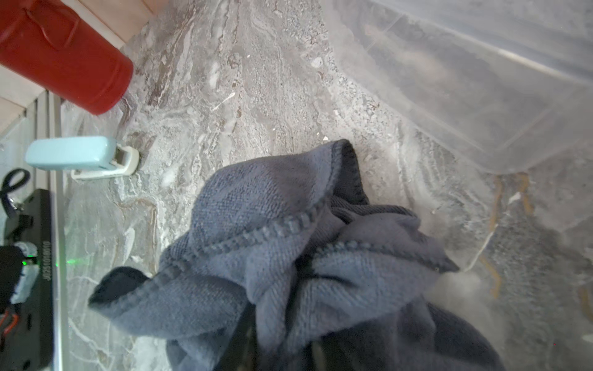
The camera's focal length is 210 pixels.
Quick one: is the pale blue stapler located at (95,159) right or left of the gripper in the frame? left
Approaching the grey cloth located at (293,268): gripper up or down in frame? up
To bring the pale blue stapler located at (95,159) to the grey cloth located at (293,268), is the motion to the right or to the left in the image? right
